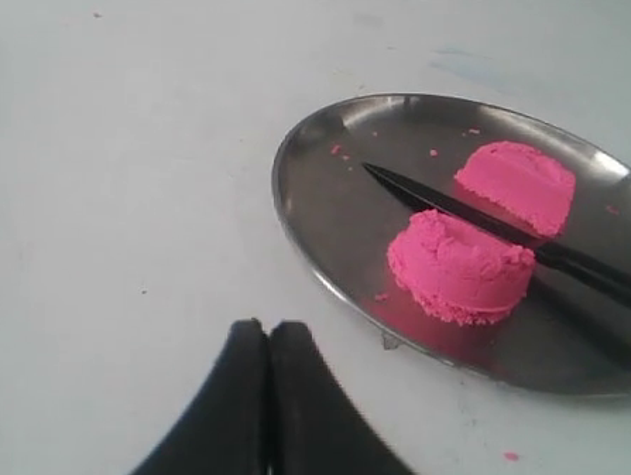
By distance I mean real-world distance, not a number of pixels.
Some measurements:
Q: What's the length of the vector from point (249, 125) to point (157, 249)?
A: Close to 0.146 meters.
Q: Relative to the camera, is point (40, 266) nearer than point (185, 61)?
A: yes
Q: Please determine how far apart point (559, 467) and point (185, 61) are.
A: Just about 0.380 meters.
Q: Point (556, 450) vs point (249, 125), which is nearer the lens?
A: Point (556, 450) is closer to the camera.
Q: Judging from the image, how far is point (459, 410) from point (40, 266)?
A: About 0.213 meters apart.
